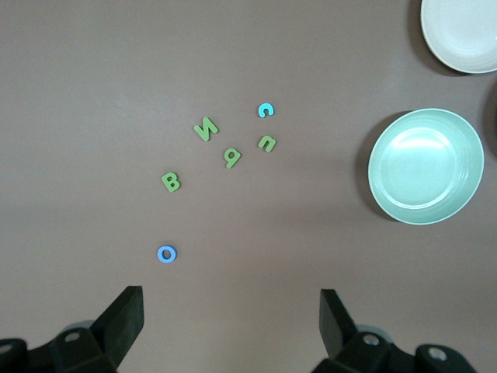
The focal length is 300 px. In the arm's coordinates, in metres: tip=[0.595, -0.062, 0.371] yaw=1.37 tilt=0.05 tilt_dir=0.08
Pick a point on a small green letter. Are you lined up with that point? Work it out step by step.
Small green letter: at (231, 159)
Going straight down, the gripper lands at: (242, 195)
Offset right in the image ≈ -0.016 m
Offset up in the image ≈ 0.064 m
Image right, in the arm's axes = (cos(yaw), sin(yaw)) = (cos(1.37), sin(1.37)) = (0.199, 0.980)
Image up, in the arm's axes = (-sin(yaw), cos(yaw)) = (-0.980, 0.199)
Move = offset right × image right + offset up × image up = -0.016 × (0.199, 0.980) + 0.064 × (-0.980, 0.199) = (-0.066, -0.003) m
New position = tip + move = (0.595, -0.062) + (-0.066, -0.003) = (0.529, -0.065) m
Distance to move = √((-0.066)² + (-0.003)²) = 0.066 m
Lined up (within 0.02 m)? 0.066 ≥ 0.02, so no
